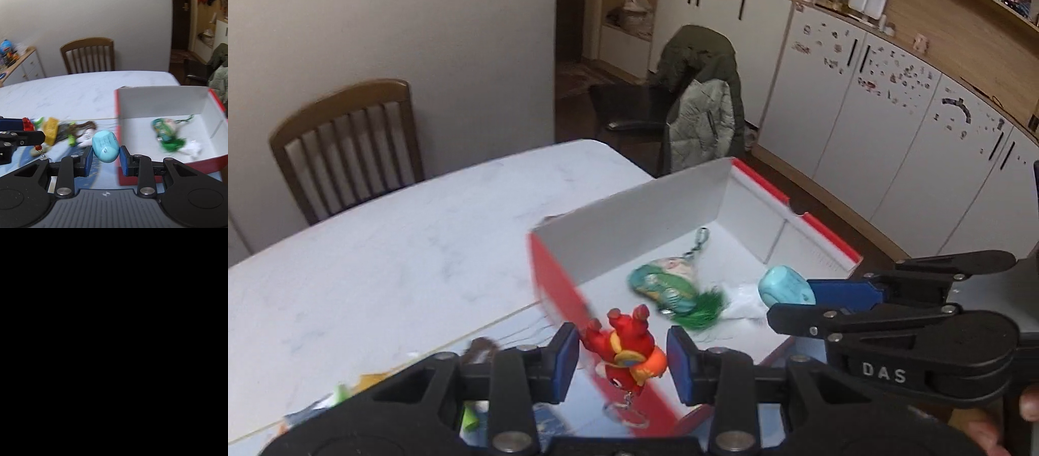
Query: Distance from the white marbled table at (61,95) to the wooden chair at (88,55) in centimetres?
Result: 75.1 cm.
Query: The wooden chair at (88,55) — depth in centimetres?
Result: 115.6 cm.
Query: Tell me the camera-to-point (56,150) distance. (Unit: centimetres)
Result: 36.4 cm.
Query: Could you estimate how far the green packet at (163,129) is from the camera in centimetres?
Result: 34.4 cm.
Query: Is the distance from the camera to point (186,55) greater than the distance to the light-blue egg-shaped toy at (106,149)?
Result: Yes.
